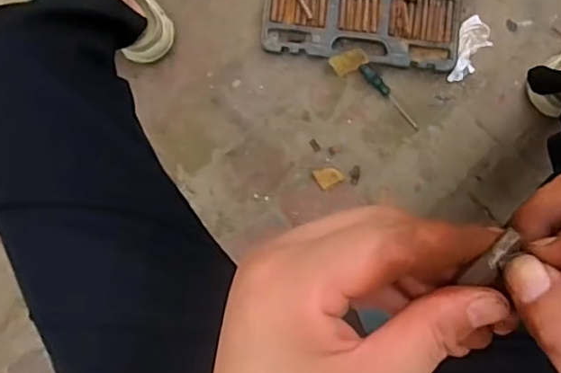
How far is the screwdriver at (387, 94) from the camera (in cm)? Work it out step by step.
Opposite edges: (361, 64), (417, 127)
Real size parallel to the image plane ≈ 14.8 cm
Size in the image = √((417 − 361)² + (127 − 64)²) = 84 px
Focal length ≈ 550 px
Depth = focal length × real size / size in the image = 550 × 14.8 / 84 = 96.9 cm
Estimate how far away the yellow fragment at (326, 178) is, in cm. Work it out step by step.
Opposite edges: (317, 184), (340, 171)
Real size parallel to the image plane ≈ 4.5 cm
Size in the image = √((340 − 317)² + (184 − 171)²) = 26 px
Depth = focal length × real size / size in the image = 550 × 4.5 / 26 = 95.2 cm
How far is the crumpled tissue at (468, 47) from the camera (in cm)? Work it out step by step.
Opposite edges: (477, 14), (460, 81)
Real size parallel to the image plane ≈ 12.5 cm
Size in the image = √((477 − 460)² + (81 − 14)²) = 69 px
Depth = focal length × real size / size in the image = 550 × 12.5 / 69 = 99.6 cm
